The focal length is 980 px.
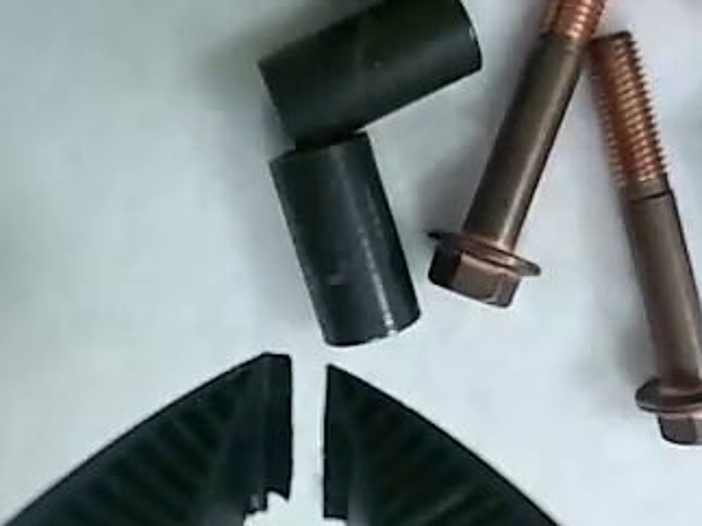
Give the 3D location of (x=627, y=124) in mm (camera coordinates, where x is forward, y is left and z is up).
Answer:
(172, -49, 24)

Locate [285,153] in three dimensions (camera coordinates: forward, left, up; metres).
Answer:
(0.161, 0.011, 0.018)

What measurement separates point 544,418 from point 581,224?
37 millimetres

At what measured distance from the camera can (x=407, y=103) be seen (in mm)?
163

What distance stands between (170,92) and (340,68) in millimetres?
32

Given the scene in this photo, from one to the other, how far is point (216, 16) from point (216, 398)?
0.241ft

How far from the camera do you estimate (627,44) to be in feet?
0.558

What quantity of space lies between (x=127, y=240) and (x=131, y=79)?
0.028 metres

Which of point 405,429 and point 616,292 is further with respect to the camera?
point 616,292

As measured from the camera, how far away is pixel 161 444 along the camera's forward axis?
11.6 cm

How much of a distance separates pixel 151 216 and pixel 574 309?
0.080 metres

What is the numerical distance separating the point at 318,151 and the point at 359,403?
0.156 ft

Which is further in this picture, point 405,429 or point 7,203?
point 7,203

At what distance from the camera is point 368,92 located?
0.158 metres

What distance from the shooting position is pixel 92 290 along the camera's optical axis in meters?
0.173

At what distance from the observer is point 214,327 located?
0.578 feet

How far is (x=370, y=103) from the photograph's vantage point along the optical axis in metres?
0.159

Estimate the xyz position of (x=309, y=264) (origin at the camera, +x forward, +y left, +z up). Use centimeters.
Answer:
(16.3, 0.7, 0.0)

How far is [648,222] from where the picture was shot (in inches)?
6.87

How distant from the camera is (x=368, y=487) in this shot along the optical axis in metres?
0.110
